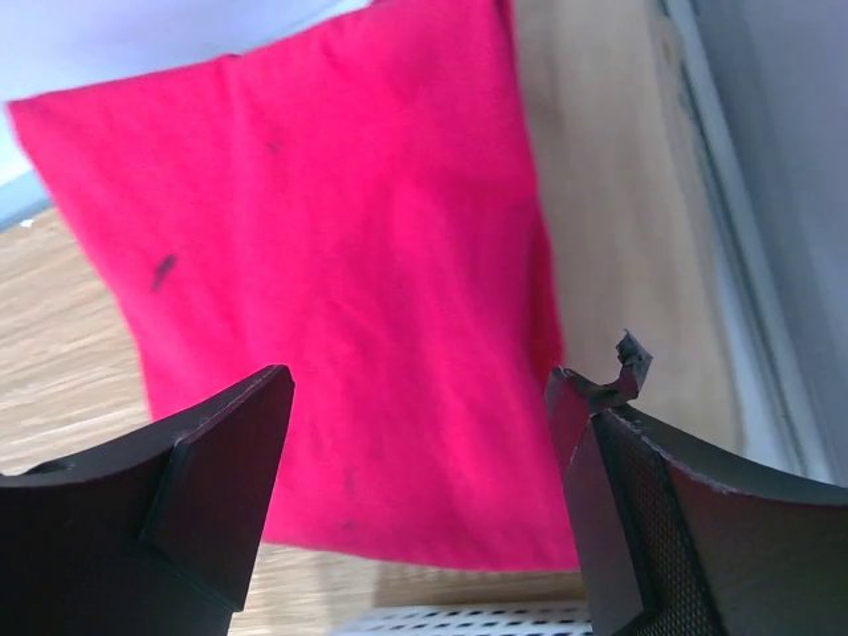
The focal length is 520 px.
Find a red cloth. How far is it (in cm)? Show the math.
Pixel: (313, 202)
Opposite edges: (259, 49), (339, 550)
Span in the image = sqrt((339 - 259)^2 + (550 - 49)^2) = 507 px
Actual span: about 21.7 cm
Distance = focal length * actual span / span in the image = 520 * 21.7 / 507 = 22.3 cm
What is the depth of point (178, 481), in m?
0.082
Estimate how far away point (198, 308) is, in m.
0.243
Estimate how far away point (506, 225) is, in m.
0.199
